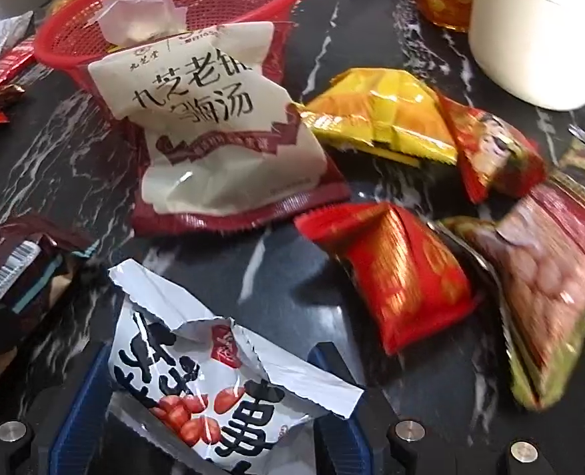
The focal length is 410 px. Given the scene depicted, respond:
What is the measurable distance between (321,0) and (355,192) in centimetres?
23.5

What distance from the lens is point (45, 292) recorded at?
13.7 cm

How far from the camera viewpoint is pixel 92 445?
0.272ft

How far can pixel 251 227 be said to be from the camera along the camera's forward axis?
170 mm

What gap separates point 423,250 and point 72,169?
189mm

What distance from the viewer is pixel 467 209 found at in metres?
0.178

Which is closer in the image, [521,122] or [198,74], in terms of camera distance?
[198,74]

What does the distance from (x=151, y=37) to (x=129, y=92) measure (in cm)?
10.6

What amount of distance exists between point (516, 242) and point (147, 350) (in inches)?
4.61

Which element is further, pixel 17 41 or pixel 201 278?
pixel 17 41

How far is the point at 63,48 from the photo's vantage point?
0.223 metres

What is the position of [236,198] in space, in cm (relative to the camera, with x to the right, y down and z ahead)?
(-2.3, -1.6, 16.8)

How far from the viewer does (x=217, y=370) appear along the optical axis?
0.093 meters

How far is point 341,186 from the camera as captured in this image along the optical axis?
181 mm

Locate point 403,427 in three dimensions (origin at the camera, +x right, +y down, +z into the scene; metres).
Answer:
(0.025, 0.040, 0.079)

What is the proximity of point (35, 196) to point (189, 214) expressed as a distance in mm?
108

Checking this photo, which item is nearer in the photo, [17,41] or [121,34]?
[121,34]

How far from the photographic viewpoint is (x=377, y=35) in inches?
10.97

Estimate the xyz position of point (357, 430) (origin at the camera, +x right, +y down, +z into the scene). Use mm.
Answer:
(15, 40, 79)

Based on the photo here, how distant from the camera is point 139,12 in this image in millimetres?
216

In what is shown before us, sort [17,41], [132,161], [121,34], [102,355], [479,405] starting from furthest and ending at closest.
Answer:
[17,41] → [121,34] → [132,161] → [479,405] → [102,355]

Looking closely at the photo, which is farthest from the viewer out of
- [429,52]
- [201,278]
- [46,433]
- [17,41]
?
[17,41]

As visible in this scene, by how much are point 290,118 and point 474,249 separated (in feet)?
0.281
